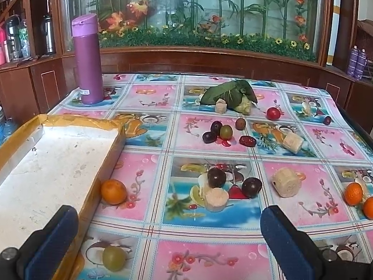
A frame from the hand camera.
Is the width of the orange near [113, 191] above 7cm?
No
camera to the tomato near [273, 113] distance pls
About 44.2cm
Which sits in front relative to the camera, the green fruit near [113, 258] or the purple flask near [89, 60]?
The green fruit
